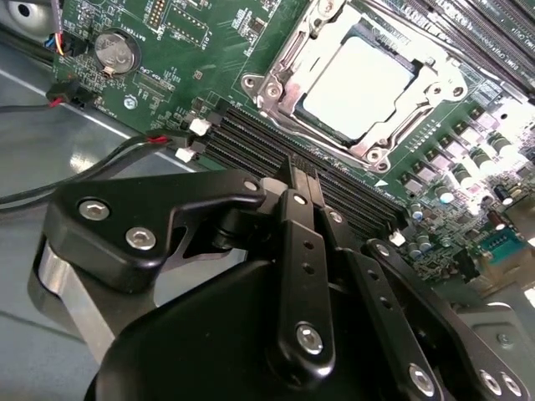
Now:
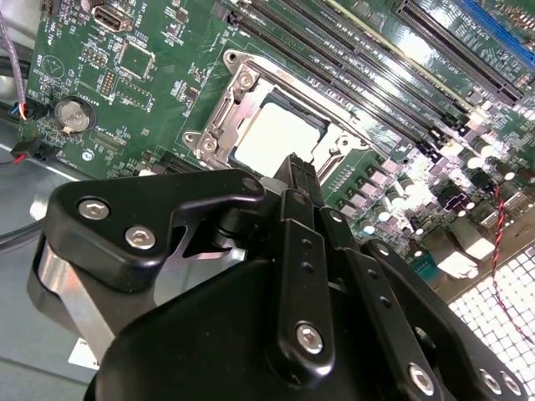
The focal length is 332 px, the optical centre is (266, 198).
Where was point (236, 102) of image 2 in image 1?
[311, 36]
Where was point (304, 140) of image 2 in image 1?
[388, 87]
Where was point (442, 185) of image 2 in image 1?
out of view
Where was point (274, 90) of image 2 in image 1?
[361, 21]
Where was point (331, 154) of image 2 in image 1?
[417, 105]
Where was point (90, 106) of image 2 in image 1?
[135, 41]
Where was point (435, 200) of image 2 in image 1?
[530, 166]
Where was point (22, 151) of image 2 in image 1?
[59, 93]
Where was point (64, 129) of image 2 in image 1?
[105, 69]
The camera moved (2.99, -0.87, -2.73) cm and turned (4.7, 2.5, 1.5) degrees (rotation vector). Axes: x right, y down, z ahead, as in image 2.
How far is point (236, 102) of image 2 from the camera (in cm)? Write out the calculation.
In image 1: (311, 36)
Lens distortion: small
Without the rotation = (311, 36) rotated by (-4.7, -2.5, -1.5) degrees = (291, 68)
Parallax in x = 291 - 236 = 55 px
Pixels from centre = 291 - 266 = 25 px
Depth = (focal length * move right - pixels from centre * move ahead) / parallax = (332 * 2.99 - 25 * (-2.73)) / 55 = (992.68 - (-68.25)) / 55 = 1060.93 / 55 = 19.3 cm
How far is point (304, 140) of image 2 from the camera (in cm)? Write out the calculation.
In image 1: (388, 87)
Lens distortion: small
Without the rotation = (388, 87) rotated by (-4.7, -2.5, -1.5) degrees = (367, 115)
Parallax in x = 367 - 304 = 63 px
Pixels from centre = 367 - 266 = 101 px
Depth = (focal length * move right - pixels from centre * move ahead) / parallax = (332 * 2.99 - 101 * (-2.73)) / 63 = (992.68 - (-275.73)) / 63 = 1268.41 / 63 = 20.1 cm
